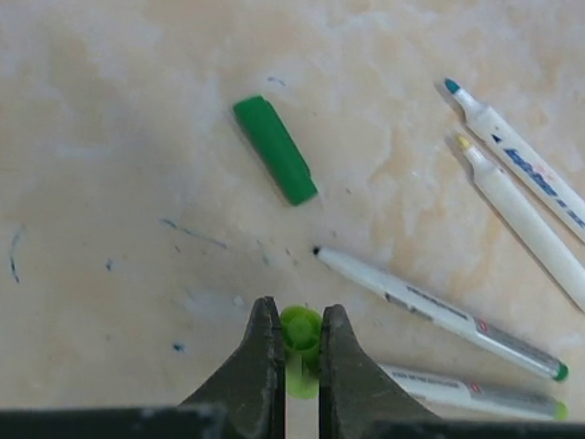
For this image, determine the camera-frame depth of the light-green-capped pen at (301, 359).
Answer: From the viewpoint of this photo, the light-green-capped pen at (301, 359) is 12.2 centimetres away.
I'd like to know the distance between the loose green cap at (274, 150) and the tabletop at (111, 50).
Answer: Between the loose green cap at (274, 150) and the tabletop at (111, 50), the distance is 6.4 centimetres.
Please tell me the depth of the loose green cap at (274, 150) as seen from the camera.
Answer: The estimated depth of the loose green cap at (274, 150) from the camera is 18.7 centimetres.
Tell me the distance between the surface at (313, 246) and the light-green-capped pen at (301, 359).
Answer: The straight-line distance between the surface at (313, 246) and the light-green-capped pen at (301, 359) is 7.9 centimetres.
